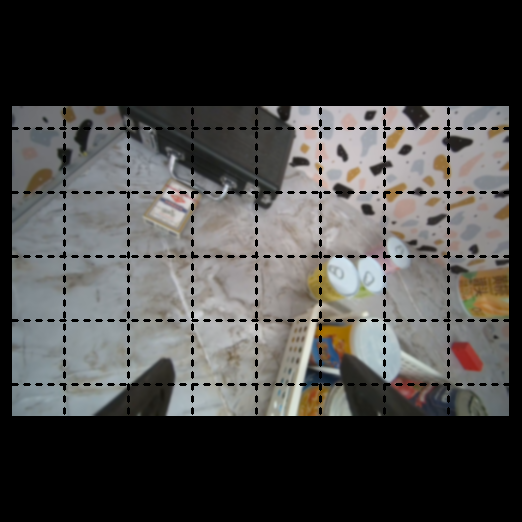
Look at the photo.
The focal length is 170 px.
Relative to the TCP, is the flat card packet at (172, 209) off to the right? no
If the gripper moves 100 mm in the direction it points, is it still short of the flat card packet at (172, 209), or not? yes
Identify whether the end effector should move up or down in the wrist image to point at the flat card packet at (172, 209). up
